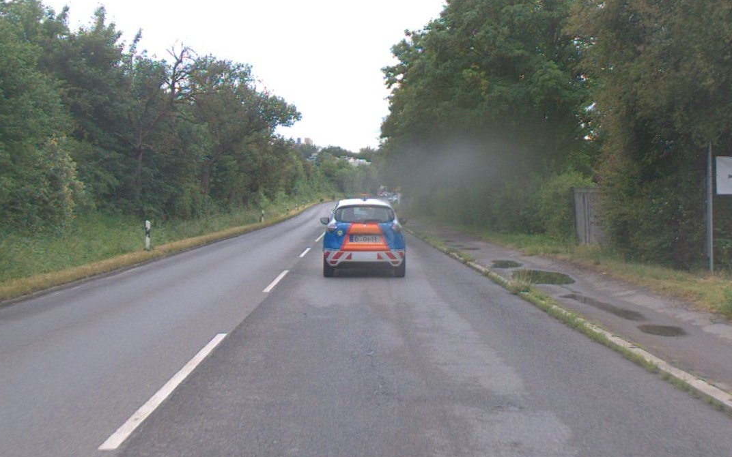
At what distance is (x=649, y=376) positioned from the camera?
10151 mm

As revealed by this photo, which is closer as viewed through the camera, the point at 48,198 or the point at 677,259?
the point at 677,259

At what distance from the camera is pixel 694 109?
2047cm

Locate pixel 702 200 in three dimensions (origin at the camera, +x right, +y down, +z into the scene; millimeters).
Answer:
(6543, -523, 21297)

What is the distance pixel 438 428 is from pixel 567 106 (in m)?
42.4

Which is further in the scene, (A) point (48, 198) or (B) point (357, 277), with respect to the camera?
(A) point (48, 198)

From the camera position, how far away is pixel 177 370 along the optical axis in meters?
10.5

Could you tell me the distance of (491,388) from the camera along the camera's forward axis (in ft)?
31.7

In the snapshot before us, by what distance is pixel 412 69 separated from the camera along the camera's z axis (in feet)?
205

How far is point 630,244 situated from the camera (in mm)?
25384

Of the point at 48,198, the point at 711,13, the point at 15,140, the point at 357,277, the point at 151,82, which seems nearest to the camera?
the point at 711,13

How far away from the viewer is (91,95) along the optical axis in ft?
159

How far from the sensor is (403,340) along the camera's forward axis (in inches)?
499

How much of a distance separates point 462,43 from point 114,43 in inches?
622

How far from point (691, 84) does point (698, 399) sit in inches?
471

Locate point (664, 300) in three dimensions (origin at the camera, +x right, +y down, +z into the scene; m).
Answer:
(4.51, 1.04, 16.63)

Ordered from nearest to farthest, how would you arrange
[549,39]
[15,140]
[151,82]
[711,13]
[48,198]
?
[711,13] < [15,140] < [48,198] < [549,39] < [151,82]

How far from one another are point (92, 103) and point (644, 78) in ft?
106

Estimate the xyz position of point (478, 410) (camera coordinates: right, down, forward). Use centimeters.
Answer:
(86, 134, 851)

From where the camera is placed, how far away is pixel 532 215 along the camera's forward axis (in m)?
39.7

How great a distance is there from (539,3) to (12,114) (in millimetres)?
23304

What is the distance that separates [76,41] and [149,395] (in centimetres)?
4165
